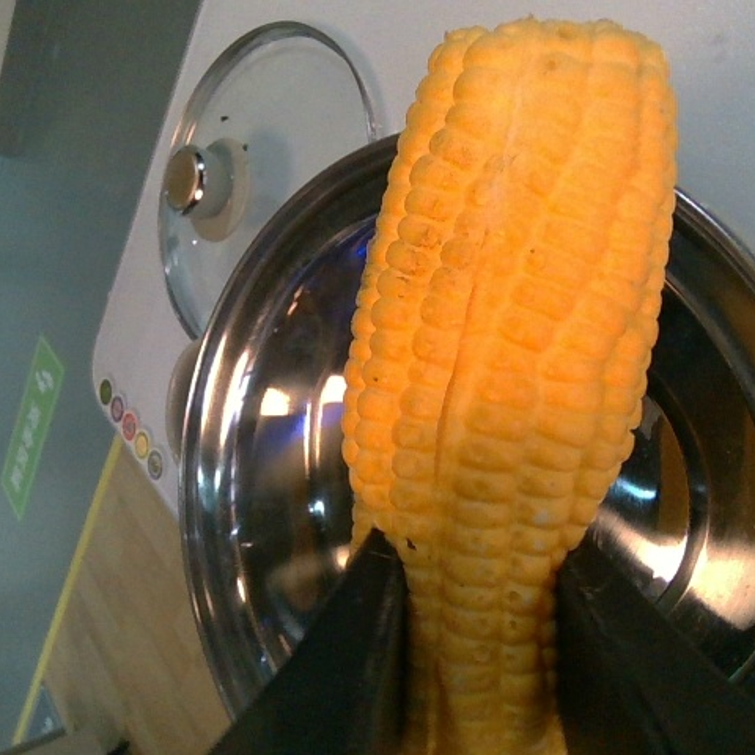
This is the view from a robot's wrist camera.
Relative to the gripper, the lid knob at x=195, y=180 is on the left.
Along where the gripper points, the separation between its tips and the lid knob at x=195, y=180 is 33.6 centimeters.
